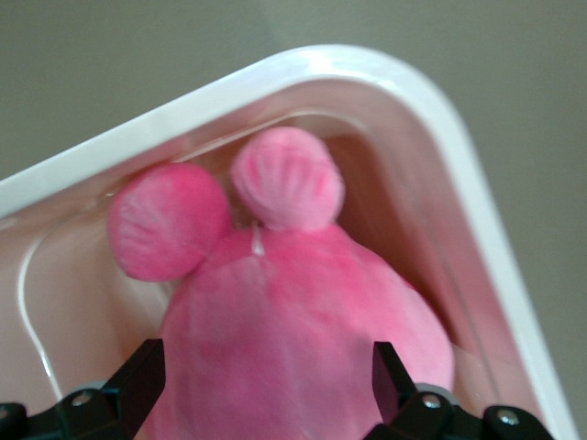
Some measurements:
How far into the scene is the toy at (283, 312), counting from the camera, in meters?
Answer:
It's about 0.16 meters away.
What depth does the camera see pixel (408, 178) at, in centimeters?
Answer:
It's roughly 20 centimeters from the lens.
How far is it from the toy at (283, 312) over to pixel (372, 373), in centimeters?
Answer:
About 5 centimeters.
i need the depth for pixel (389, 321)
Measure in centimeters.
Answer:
Roughly 17 centimeters.
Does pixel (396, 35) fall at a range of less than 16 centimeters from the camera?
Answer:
no
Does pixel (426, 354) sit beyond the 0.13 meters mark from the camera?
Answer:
yes
